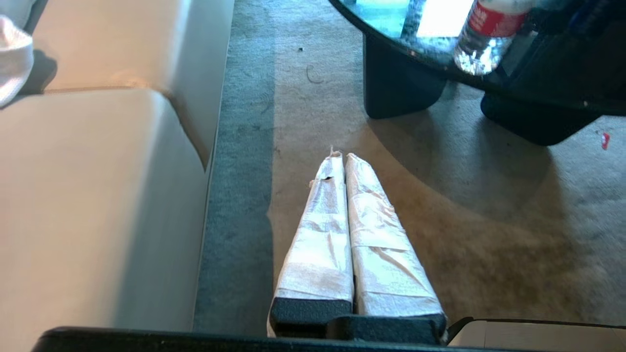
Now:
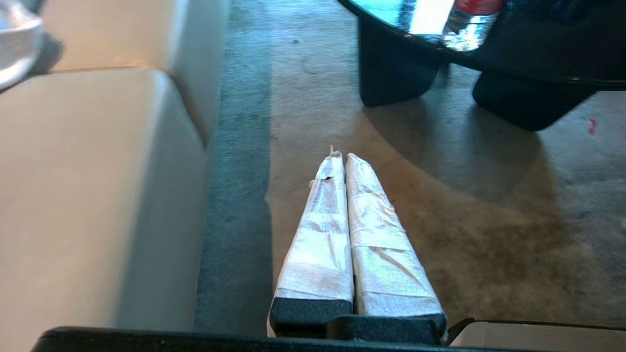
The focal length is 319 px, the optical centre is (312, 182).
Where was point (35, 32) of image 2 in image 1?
[27, 51]
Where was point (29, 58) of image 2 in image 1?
[21, 78]
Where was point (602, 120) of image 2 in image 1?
[616, 135]
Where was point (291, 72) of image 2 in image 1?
[295, 81]
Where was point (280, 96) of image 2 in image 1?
[284, 106]
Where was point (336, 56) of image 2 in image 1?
[341, 65]
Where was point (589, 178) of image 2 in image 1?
[603, 196]
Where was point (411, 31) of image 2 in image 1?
[421, 51]
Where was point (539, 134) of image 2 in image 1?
[550, 149]
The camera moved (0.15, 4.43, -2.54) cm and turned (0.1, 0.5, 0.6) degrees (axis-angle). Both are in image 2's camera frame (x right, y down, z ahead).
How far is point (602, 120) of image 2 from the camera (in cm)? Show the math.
In image 1: (616, 135)
Lens distortion: small
Corrected for the turn = (616, 135) rotated by (-0.1, -0.5, -0.6) degrees = (610, 133)
Shift in y = 133 - 120 = 13 px
Pixels from centre = 133 - 182 = -49 px
Depth = (focal length * move down - pixels from centre * move ahead) / shift = (319 * 4.43 - (-49) * (-2.54)) / 13 = (1413.17 - 124.46) / 13 = 1288.71 / 13 = 99.1 cm
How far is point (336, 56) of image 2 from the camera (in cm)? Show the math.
In image 1: (341, 65)
Lens distortion: small
Corrected for the turn = (341, 65) rotated by (-0.1, -0.5, -0.6) degrees = (337, 65)
Shift in y = 65 - 56 = 9 px, too small to triangulate
Depth by eye ~ 116.9 cm
